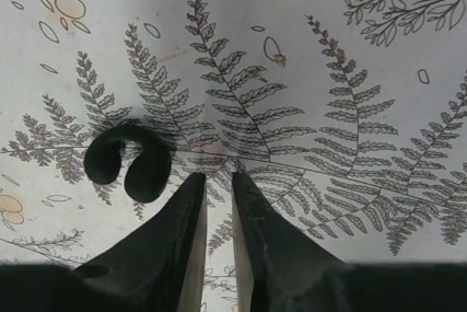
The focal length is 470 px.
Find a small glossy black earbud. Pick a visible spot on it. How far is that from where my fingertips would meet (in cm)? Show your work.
Where the fingertips would meet: at (218, 183), depth ≈ 14.9 cm
Small glossy black earbud: at (150, 168), depth ≈ 14.6 cm
Ahead = object depth − fingertip depth = 14.6 − 14.9 = -0.3 cm
Right of the fingertips ≈ -2.1 cm
Down from the fingertips ≈ -0.5 cm
Straight-line distance = √(ahead² + right² + down²) = √((-0.3)² + (-2.1)² + (-0.5)²) = 2.2 cm
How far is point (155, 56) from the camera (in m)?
0.129
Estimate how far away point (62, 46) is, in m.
0.131
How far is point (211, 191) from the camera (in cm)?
16.0
